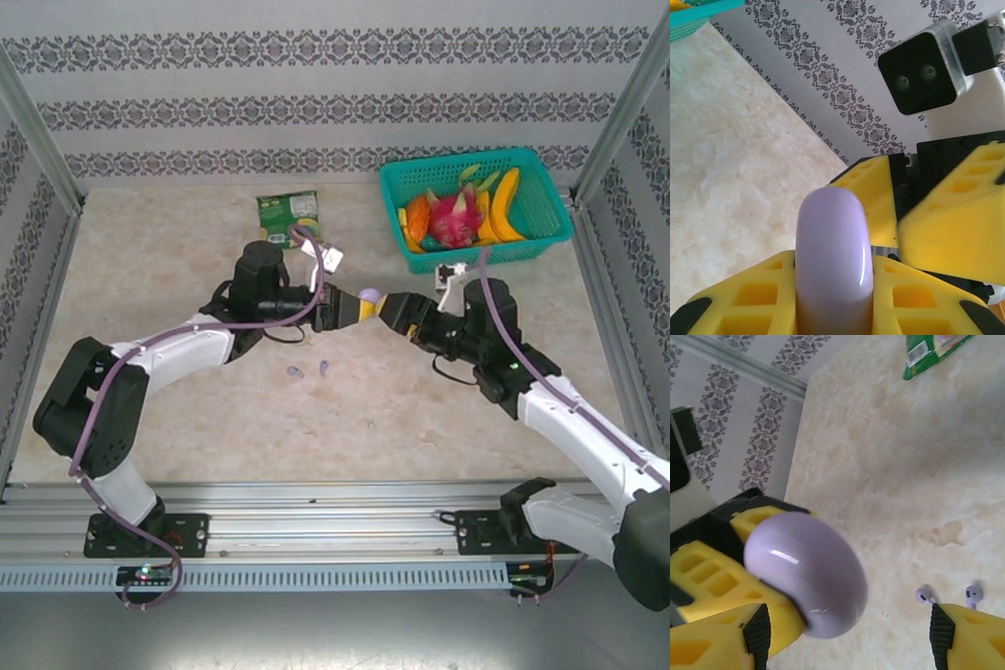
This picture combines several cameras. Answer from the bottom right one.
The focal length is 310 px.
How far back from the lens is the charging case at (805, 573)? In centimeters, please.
The camera is 9.6 centimeters from the charging case at (805, 573).
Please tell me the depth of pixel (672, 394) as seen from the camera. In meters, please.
It's 0.722 meters away.
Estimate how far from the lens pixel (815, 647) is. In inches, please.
I'd say 19.4 inches.
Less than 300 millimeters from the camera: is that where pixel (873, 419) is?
no
